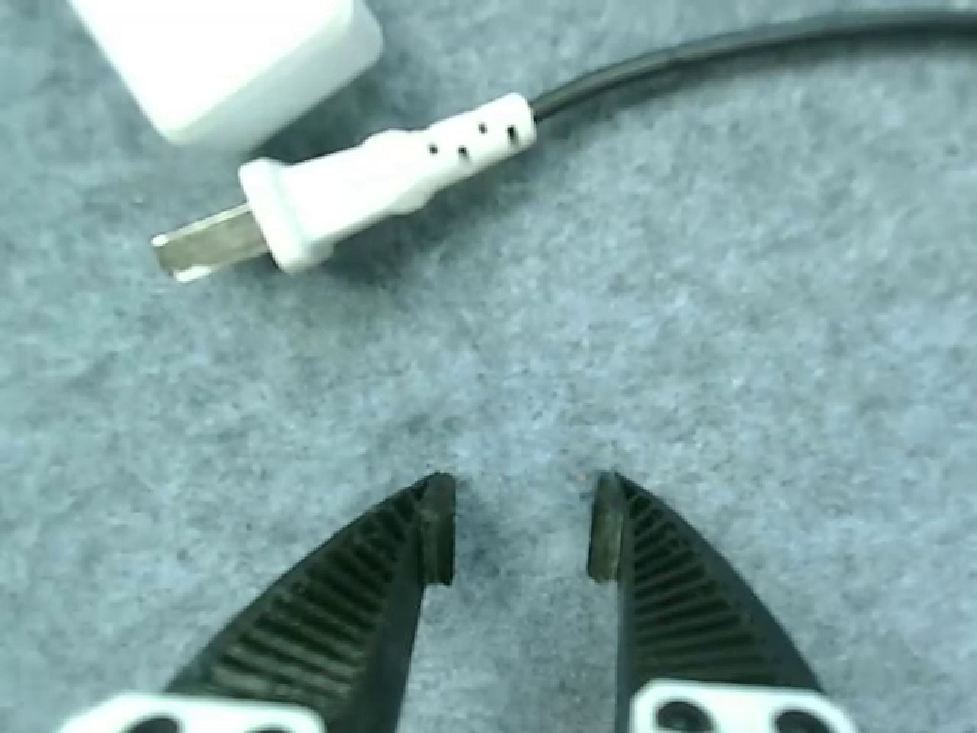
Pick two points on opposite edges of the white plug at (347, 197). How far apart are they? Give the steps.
True size ≈ 4.9 cm
Edge pixels: (155, 247), (513, 155)
Apparent size = √((513 − 155)² + (247 − 155)²) = 370 px
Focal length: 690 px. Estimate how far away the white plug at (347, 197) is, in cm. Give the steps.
Depth = focal length × true size / apparent size = 690 × 4.9 / 370 = 9.1 cm
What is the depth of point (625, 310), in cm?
11.2
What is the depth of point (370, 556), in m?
0.101
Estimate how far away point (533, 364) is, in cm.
11.4
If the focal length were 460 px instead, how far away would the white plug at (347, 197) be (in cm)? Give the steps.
Depth = focal length × true size / apparent size = 460 × 4.9 / 370 = 6.1 cm
